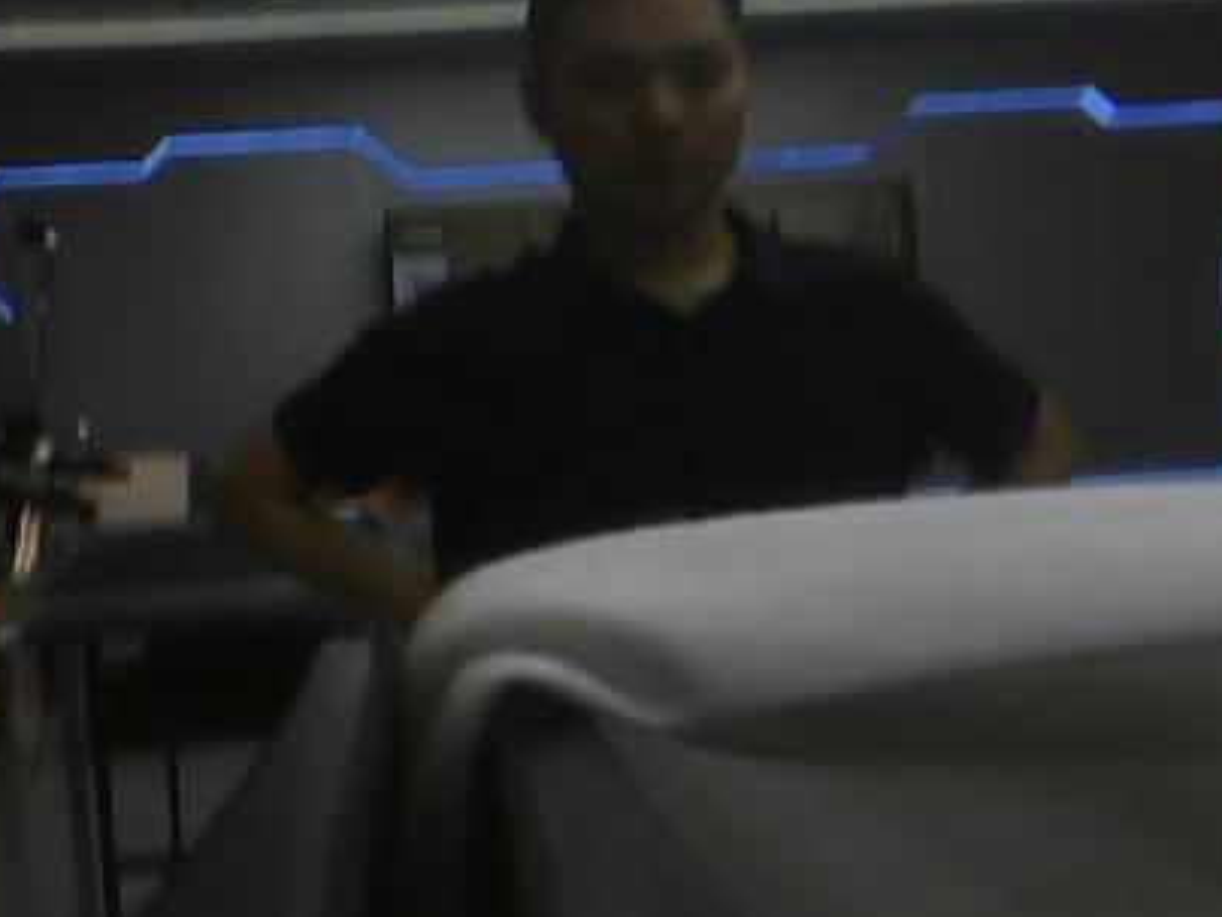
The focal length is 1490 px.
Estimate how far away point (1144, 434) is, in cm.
498.1
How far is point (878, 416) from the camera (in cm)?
91.0
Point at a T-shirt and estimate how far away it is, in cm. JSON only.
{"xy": [545, 397], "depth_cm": 91.6}
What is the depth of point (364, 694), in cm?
10.4
